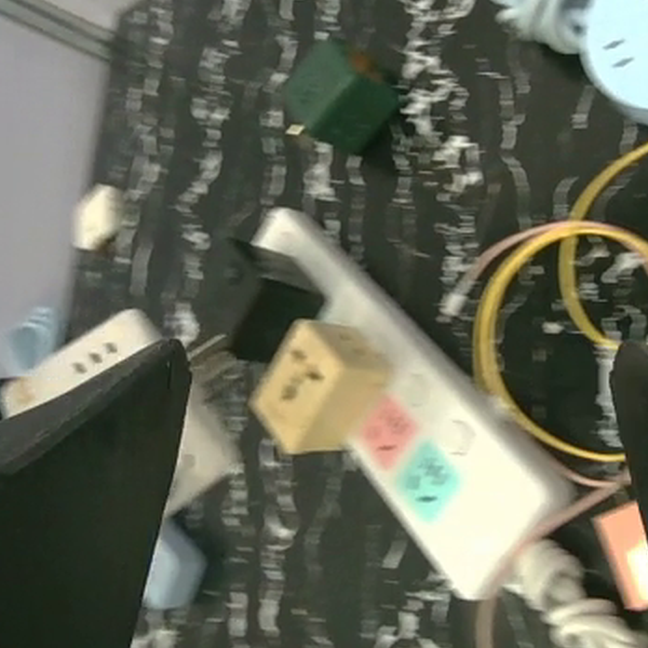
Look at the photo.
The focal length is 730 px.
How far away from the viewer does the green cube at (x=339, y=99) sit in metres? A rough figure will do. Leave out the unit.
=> 0.50
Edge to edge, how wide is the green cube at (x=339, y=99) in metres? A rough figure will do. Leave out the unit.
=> 0.07
